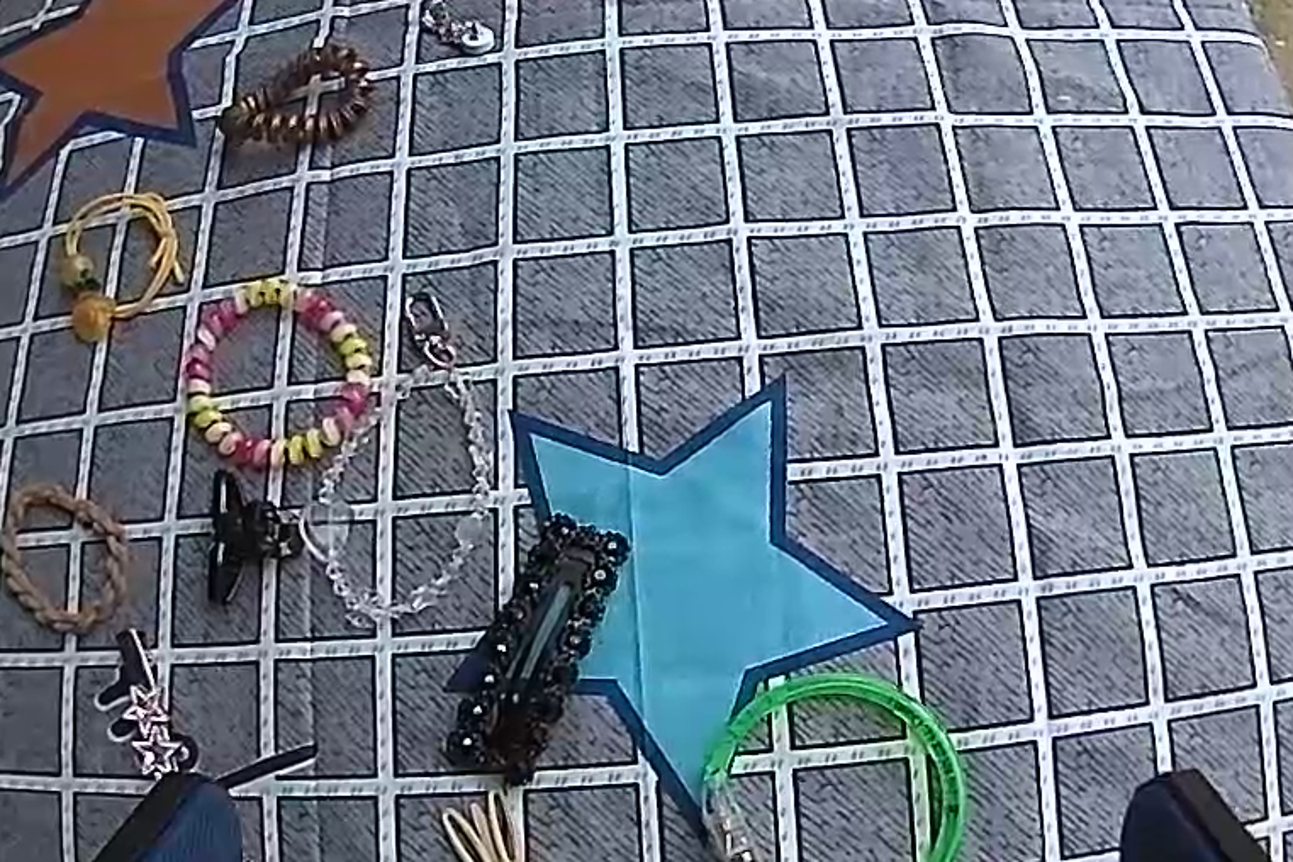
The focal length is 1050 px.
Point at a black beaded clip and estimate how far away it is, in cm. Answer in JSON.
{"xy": [530, 657], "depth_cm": 30.1}
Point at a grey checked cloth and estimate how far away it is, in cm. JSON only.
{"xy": [896, 106], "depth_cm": 35.8}
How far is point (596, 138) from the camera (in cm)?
35.9
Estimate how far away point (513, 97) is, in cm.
36.6
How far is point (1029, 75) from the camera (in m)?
0.36
